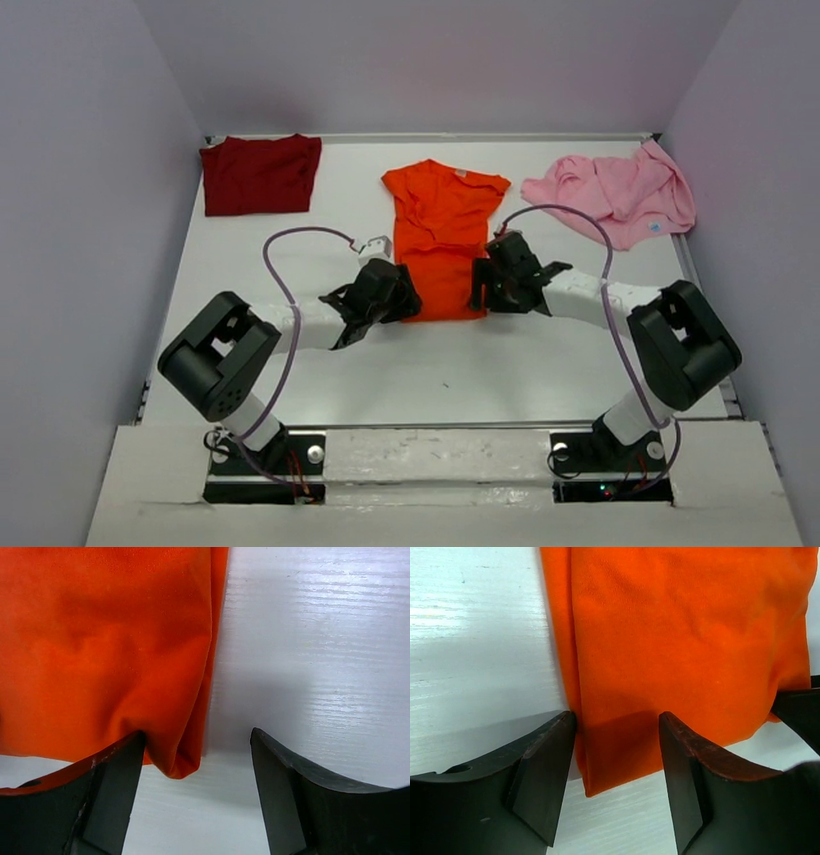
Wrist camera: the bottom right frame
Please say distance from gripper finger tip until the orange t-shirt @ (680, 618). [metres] About 0.067m.
